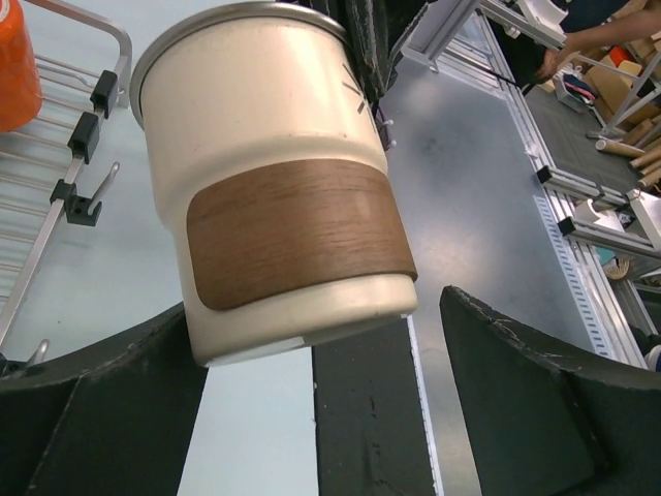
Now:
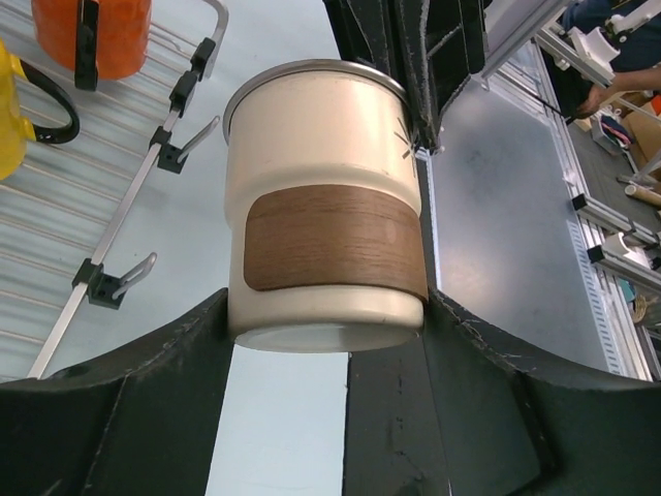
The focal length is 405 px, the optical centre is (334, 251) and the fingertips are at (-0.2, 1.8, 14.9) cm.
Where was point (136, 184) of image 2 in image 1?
[39, 246]
